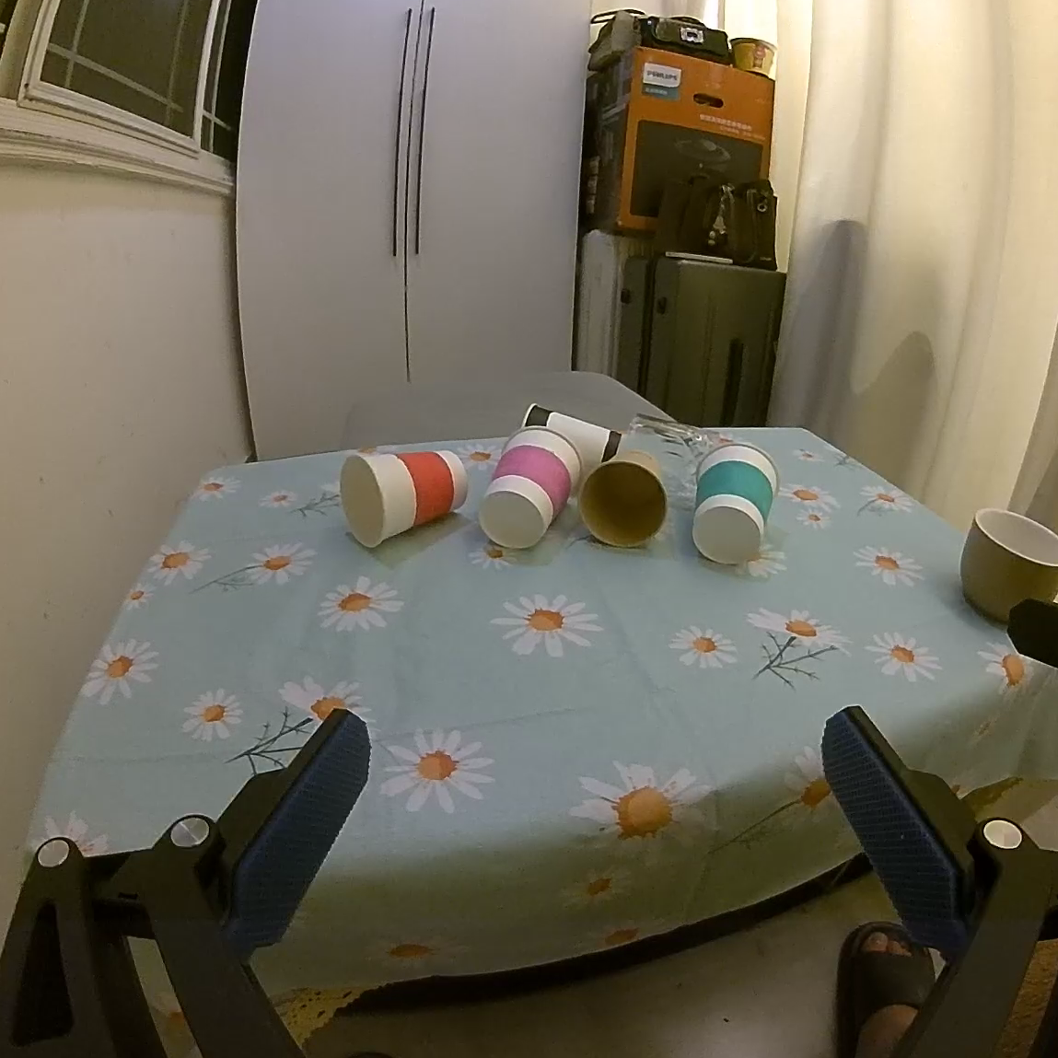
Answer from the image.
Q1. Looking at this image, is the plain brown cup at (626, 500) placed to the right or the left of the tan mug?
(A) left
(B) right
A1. (A) left

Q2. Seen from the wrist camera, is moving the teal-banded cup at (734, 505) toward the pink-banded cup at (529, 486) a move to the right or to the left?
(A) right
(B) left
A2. (B) left

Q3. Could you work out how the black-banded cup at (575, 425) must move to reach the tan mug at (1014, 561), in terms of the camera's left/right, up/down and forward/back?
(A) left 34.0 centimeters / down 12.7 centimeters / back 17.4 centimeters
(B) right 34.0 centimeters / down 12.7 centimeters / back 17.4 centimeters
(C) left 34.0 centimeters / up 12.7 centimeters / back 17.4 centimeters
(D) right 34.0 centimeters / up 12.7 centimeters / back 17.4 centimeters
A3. (B) right 34.0 centimeters / down 12.7 centimeters / back 17.4 centimeters

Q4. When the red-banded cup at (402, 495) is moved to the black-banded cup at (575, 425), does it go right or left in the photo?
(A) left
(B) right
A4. (B) right

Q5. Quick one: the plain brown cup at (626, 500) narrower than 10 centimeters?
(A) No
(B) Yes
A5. (B) Yes

